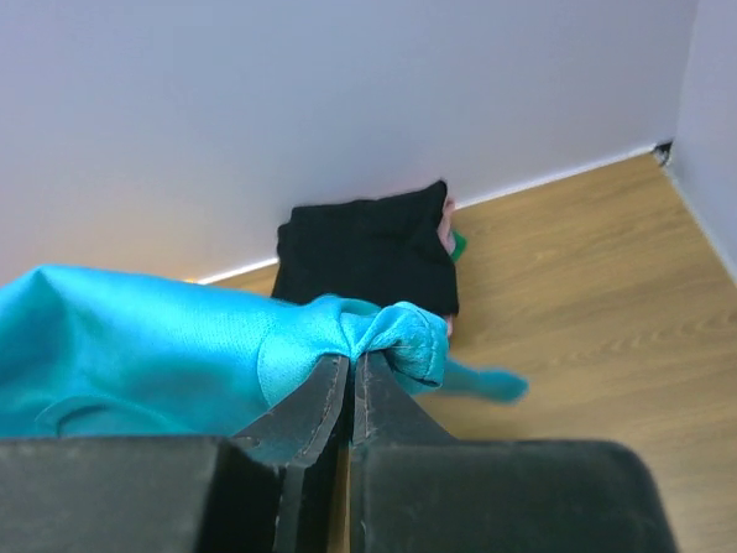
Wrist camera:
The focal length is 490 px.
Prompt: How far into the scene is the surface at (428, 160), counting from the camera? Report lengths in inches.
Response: 28.2 inches

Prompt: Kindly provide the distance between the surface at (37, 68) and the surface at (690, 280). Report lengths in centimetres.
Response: 81.6 centimetres

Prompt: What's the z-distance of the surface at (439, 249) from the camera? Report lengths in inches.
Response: 25.1 inches

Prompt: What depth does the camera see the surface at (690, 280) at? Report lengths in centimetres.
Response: 58.9 centimetres

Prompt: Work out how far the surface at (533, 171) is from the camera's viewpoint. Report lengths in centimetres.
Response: 74.8 centimetres

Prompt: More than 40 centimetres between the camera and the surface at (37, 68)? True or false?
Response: true

